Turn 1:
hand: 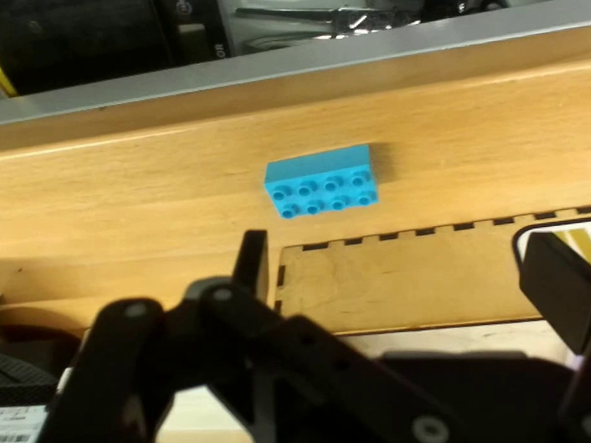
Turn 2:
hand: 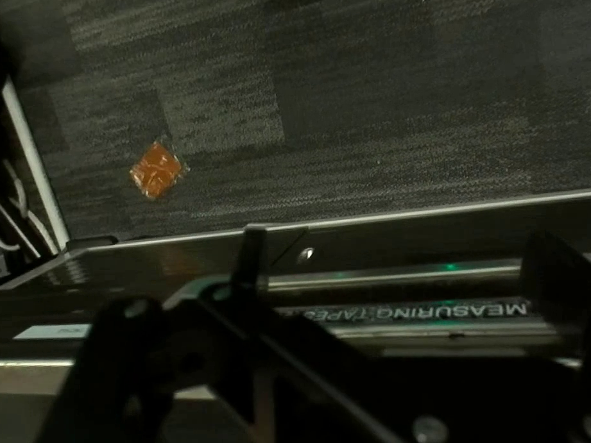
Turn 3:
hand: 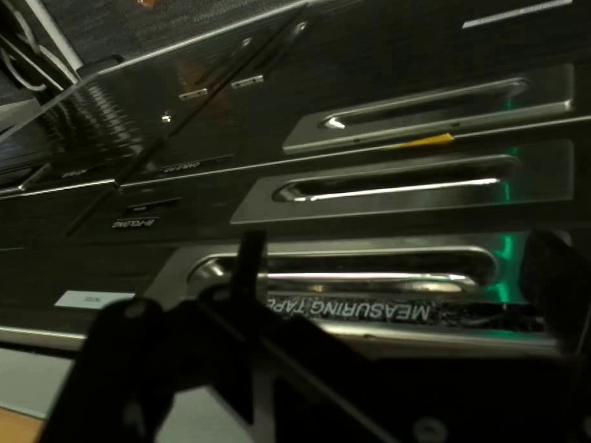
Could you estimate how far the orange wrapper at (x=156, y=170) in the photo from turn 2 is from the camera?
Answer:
around 128.8 centimeters
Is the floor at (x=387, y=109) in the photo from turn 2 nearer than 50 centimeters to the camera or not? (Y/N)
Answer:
N
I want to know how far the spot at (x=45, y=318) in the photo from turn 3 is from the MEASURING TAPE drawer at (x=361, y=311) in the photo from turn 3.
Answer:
around 22.8 centimeters
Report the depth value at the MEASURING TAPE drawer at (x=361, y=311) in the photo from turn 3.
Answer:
around 21.6 centimeters
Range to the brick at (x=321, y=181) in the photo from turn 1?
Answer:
around 28.6 centimeters
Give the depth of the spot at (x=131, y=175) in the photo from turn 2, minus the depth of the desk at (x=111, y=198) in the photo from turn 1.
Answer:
97.8 centimeters
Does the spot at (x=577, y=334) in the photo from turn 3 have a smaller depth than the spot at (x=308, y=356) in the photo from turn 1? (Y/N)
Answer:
N
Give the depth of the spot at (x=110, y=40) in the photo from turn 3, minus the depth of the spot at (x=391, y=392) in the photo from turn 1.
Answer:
141.1 centimeters
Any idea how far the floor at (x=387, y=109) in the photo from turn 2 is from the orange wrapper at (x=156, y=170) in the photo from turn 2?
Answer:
around 64.0 centimeters
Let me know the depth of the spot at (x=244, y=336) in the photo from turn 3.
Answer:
around 9.7 centimeters
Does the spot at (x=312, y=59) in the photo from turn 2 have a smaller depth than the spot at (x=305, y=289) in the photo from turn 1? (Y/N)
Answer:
N
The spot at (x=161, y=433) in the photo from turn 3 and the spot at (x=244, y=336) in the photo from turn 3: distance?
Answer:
around 13.4 centimeters
